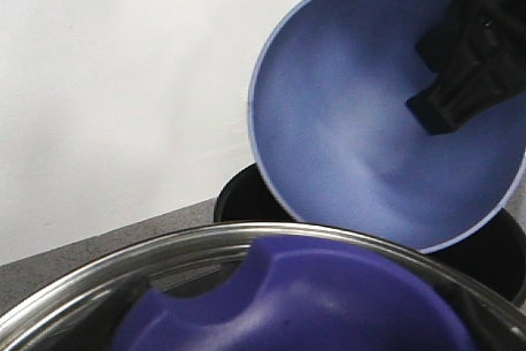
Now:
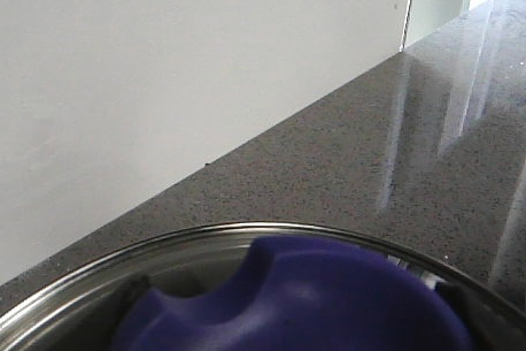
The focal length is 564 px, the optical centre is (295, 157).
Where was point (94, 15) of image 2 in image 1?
hidden
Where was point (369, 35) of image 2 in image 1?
hidden
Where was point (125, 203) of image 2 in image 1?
hidden
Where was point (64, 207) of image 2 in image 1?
[246, 162]
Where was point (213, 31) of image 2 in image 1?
hidden
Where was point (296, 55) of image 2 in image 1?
hidden
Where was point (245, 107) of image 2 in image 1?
hidden
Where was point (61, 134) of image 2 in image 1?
hidden
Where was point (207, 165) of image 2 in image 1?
hidden
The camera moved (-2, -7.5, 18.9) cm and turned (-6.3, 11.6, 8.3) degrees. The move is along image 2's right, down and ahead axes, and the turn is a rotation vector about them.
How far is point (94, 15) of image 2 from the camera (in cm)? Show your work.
Same point in image 1: hidden, so can't triangulate
Estimated depth ~ 33.3 cm
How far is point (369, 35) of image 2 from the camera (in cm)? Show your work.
Same point in image 1: hidden, so can't triangulate
Estimated depth ~ 63.1 cm
